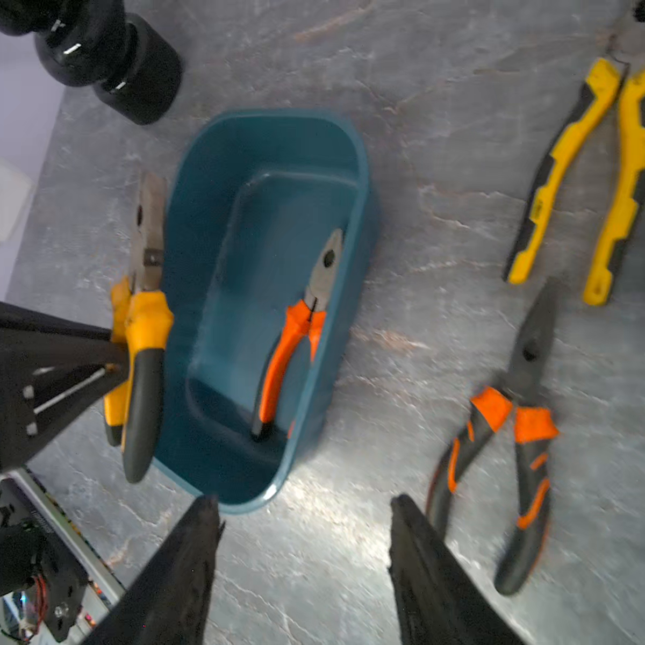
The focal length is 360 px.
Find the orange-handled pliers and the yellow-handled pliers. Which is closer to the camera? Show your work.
Orange-handled pliers: pixel (305, 316), depth ≈ 26.4 cm
Yellow-handled pliers: pixel (143, 319), depth ≈ 18.2 cm
Compare the depths: 18.2 < 26.4
Answer: yellow-handled pliers
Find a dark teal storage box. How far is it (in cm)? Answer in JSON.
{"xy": [272, 182], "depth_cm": 31.5}
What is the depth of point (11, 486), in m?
0.448
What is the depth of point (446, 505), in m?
0.211
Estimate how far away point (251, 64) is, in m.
0.352
